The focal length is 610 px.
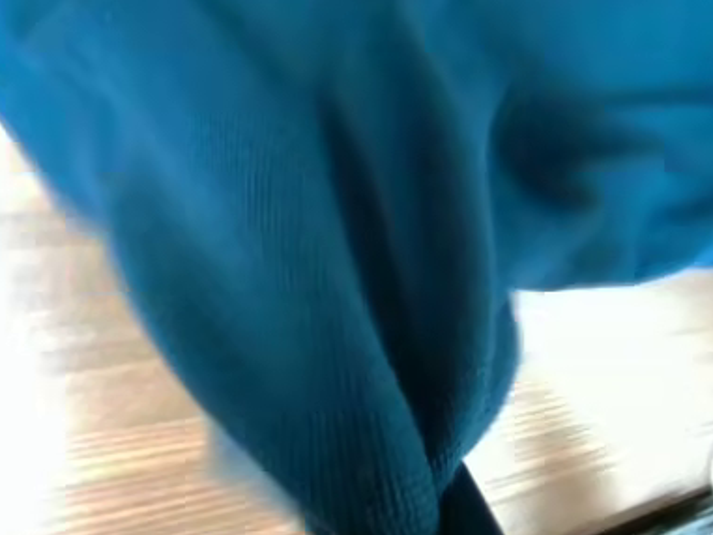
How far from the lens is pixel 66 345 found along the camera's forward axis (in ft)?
0.964

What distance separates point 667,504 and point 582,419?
8.25 inches

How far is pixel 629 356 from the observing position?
0.452 metres

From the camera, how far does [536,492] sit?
48.0 cm

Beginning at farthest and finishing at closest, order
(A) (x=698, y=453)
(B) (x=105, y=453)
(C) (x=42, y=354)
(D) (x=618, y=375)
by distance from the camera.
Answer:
(A) (x=698, y=453) → (D) (x=618, y=375) → (B) (x=105, y=453) → (C) (x=42, y=354)

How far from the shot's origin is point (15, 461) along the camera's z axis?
0.309 meters

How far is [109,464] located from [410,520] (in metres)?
0.296

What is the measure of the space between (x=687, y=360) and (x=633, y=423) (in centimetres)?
7.1

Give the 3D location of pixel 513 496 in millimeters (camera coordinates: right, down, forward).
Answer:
(126, 183, 471)

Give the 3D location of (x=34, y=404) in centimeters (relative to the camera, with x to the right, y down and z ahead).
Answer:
(-14.9, 6.4, 30.1)

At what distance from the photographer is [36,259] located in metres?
0.274

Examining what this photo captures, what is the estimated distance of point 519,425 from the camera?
0.437m

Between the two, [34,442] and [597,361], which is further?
[597,361]

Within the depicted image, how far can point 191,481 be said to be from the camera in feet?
1.153

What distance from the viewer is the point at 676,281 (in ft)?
1.426

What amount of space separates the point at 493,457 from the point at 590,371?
98 mm

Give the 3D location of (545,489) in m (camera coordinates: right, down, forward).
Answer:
(0.156, 0.183, 0.483)

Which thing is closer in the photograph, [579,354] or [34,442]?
[34,442]

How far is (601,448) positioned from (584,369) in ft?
0.321

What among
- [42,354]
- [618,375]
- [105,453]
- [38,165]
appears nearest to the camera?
[38,165]

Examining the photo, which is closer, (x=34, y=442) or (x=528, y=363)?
(x=34, y=442)

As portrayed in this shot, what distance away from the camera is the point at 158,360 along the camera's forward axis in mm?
312

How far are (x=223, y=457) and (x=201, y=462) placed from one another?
12 millimetres
